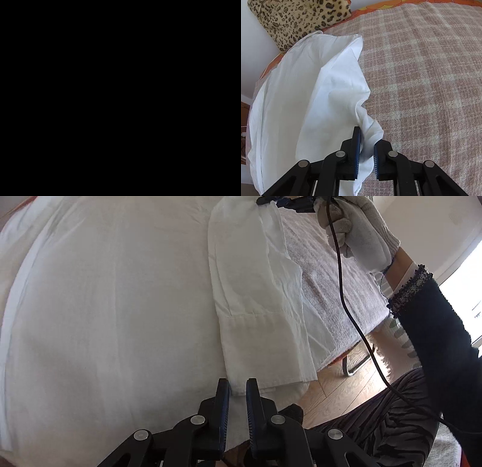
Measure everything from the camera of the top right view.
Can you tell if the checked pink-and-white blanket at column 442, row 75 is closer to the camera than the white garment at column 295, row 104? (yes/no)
Yes.
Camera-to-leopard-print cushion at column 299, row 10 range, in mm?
280
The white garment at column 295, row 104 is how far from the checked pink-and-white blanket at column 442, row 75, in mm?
263
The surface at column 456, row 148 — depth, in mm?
101
